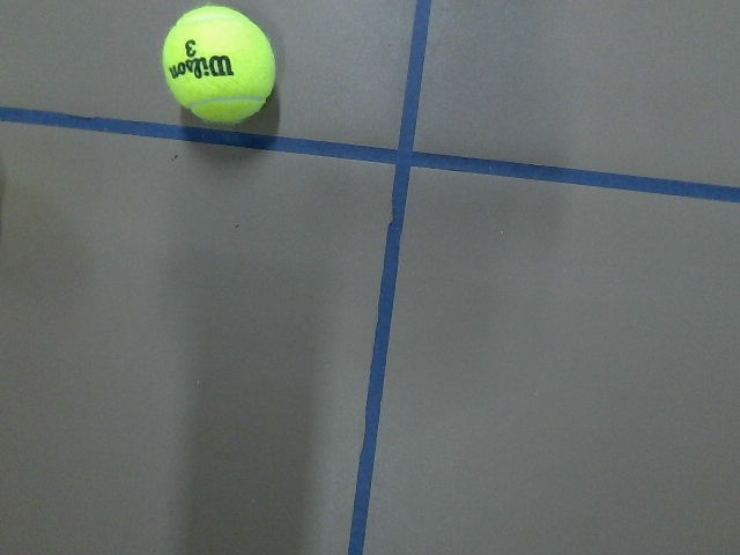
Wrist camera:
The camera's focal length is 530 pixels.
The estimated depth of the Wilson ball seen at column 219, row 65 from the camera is 310 millimeters.
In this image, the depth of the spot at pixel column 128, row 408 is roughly 375 millimeters.
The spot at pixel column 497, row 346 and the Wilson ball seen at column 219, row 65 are 250 millimeters apart.
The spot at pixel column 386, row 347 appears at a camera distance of 368 millimeters.
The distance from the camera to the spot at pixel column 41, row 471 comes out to 378 millimeters.
